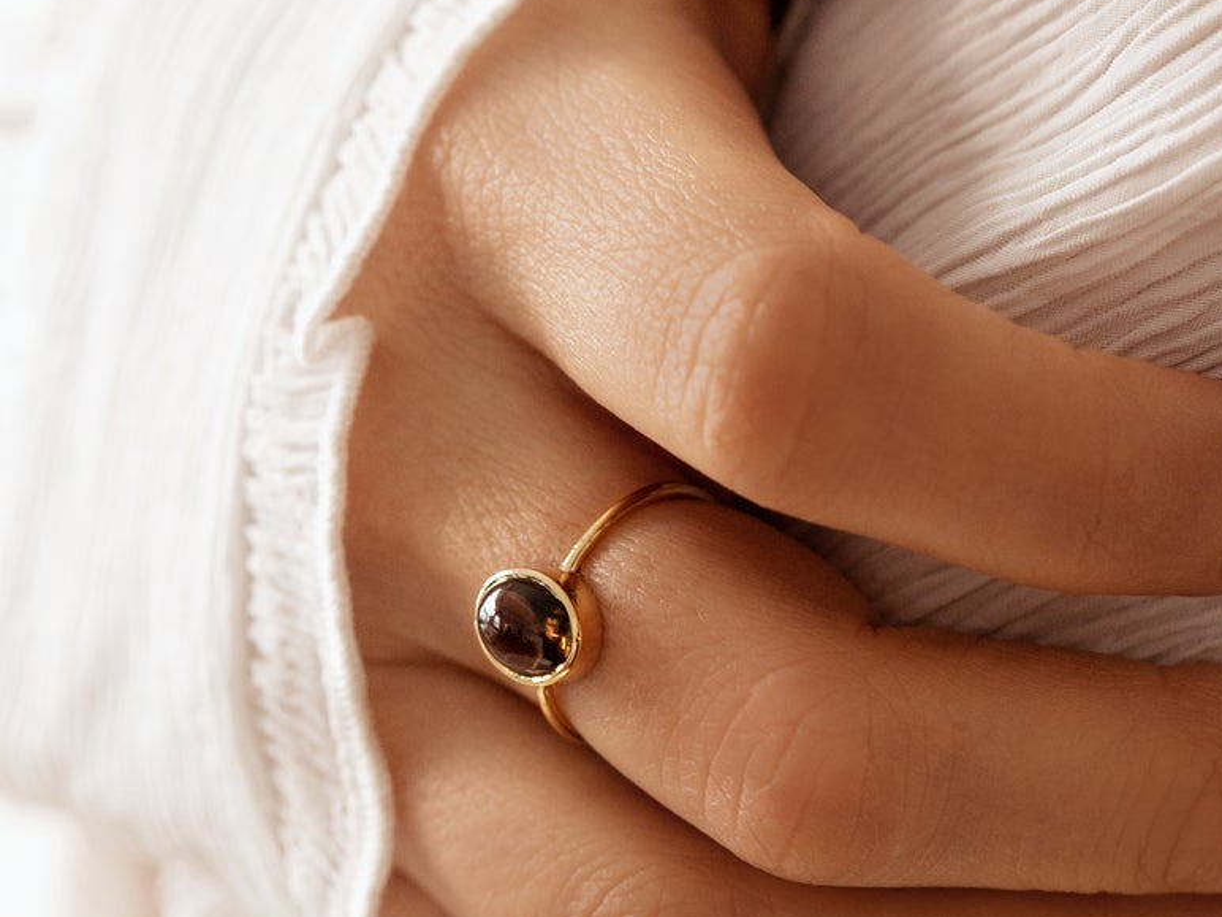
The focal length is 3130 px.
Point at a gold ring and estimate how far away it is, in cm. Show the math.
Pixel: (556, 612)
Endpoints: (508, 680), (651, 483)
Span in the image = √((651 - 508)² + (680 - 483)²) = 243 px
Real span ≈ 1.8 cm
Distance = focal length · real span / span in the image = 3130 · 1.8 / 243 = 23.2 cm
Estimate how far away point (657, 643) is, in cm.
23.0
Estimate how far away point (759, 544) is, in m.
0.235
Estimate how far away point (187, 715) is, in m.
0.254
